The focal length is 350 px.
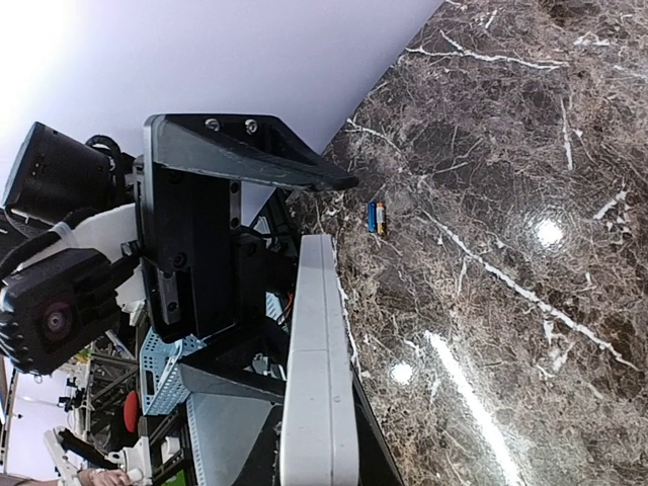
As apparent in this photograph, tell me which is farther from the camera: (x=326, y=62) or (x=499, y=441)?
(x=326, y=62)

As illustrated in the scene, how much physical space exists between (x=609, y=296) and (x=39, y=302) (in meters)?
0.350

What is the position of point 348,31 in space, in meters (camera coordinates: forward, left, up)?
(0.501, -0.057, 0.352)

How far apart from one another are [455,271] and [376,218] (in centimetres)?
13.6

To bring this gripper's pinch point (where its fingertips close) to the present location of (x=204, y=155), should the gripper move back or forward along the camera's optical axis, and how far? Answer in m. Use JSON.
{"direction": "forward", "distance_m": 0.026}

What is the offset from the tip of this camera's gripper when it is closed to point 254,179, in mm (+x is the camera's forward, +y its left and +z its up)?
(23, 21, 74)

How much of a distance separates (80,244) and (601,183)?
374 millimetres

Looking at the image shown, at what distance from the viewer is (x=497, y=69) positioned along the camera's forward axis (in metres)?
0.350

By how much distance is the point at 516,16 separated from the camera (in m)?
0.339

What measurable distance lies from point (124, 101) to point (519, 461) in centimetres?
68.0

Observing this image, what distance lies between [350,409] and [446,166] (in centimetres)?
36.7

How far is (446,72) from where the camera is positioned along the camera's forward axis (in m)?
0.418

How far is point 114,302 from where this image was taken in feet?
0.424

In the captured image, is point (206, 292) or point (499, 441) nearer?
point (206, 292)

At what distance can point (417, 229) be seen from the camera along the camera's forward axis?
0.388 m

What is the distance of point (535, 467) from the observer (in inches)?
8.02

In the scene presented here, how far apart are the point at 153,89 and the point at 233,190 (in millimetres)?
424

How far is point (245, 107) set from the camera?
54.1 centimetres

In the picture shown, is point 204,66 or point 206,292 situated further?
point 204,66

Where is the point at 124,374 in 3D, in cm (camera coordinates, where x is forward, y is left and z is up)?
(293.6, 189.8, -129.3)

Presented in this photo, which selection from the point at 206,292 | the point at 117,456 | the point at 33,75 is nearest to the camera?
the point at 206,292

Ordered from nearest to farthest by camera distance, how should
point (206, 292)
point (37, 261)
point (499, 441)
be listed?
point (37, 261), point (206, 292), point (499, 441)

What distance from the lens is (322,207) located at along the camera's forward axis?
21.53 inches

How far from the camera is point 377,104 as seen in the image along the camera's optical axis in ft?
1.695

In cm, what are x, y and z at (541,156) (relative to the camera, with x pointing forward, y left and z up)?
(28.6, -22.4, 8.7)

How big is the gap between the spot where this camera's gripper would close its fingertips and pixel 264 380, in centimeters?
6.7

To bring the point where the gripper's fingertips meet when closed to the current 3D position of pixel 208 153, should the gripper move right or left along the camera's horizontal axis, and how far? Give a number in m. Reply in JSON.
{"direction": "left", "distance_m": 0.039}
